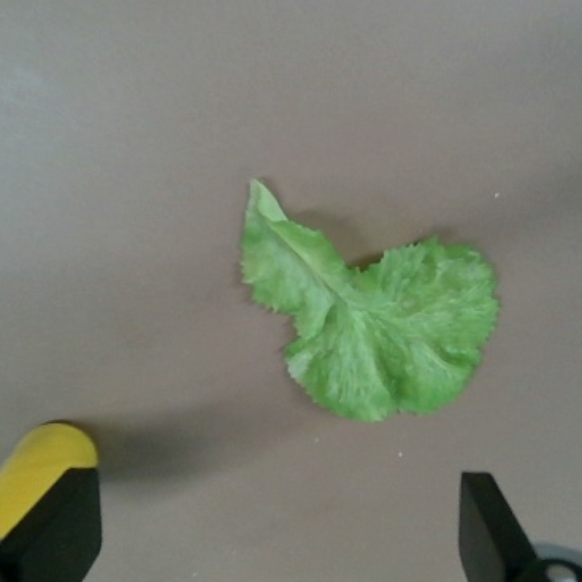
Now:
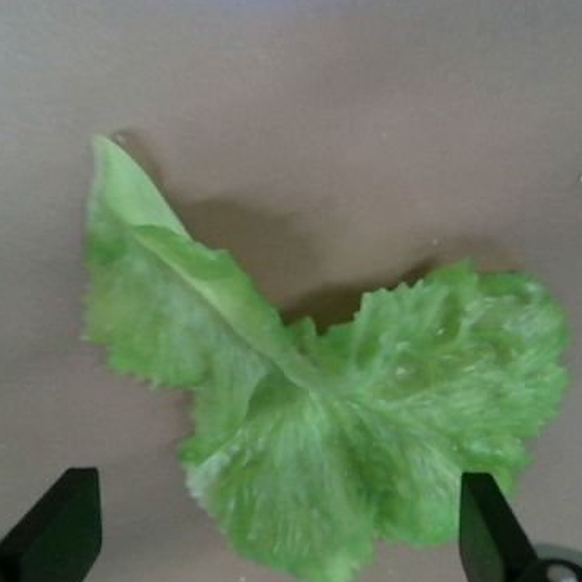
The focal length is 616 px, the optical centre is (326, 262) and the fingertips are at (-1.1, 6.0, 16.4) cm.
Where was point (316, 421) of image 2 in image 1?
[360, 329]
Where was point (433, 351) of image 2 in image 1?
[422, 288]
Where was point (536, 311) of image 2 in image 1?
[475, 266]
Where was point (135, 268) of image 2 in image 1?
[267, 246]
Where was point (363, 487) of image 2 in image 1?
[387, 373]
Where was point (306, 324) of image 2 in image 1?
[356, 271]
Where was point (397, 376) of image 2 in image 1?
[403, 306]
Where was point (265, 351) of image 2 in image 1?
[334, 287]
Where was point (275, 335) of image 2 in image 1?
[340, 274]
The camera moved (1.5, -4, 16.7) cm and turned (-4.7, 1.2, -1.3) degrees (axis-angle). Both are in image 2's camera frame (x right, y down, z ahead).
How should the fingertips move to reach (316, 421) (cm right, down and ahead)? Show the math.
In image 1: (360, 329)
Lens distortion: small
Without the rotation = (360, 329) rotated by (4.7, -1.2, 1.3) degrees = (346, 279)
Disparity in y = 279 - 421 = -142 px
Pixels from centre = 279 - 262 = 17 px
Depth = (focal length × move down - pixels from centre × move ahead) / disparity = (616 × (-4) - 17 × 16.7) / (-142) = (-2464 - 283.9) / (-142) = -2747.9 / (-142) = 19.4 cm
Right of the camera = (x - centre x) × depth / focal length = (316 - 326) × 19.4 / 616 = -0.3 cm
Down from the camera = (y - centre y) × depth / focal length = (421 - 262) × 19.4 / 616 = 5.0 cm
From the fingertips = (right, down, depth) - fingertips = (-0.3, 5.0, 19.4) - (-1.1, 6.0, 16.4) = (0.8, -1.0, 3.0) cm
Would closing now pinch that exact spot? no
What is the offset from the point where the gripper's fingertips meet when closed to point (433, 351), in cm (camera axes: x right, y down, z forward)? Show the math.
In image 1: (422, 288)
Lens distortion: small
Without the rotation = (422, 288) rotated by (4.7, -1.2, 1.3) degrees = (409, 239)
Disparity in y = 239 - 351 = -112 px
Pixels from centre = 239 - 262 = -23 px
Depth = (focal length × move down - pixels from centre × move ahead) / disparity = (616 × (-4) - (-23) × 16.7) / (-112) = (-2464 - (-384.1)) / (-112) = -2079.9 / (-112) = 18.6 cm
Right of the camera = (x - centre x) × depth / focal length = (433 - 326) × 18.6 / 616 = 3.2 cm
Down from the camera = (y - centre y) × depth / focal length = (351 - 262) × 18.6 / 616 = 2.7 cm
From the fingertips = (right, down, depth) - fingertips = (3.2, 2.7, 18.6) - (-1.1, 6.0, 16.4) = (4.3, -3.3, 2.2) cm
Would closing now pinch that exact spot? no
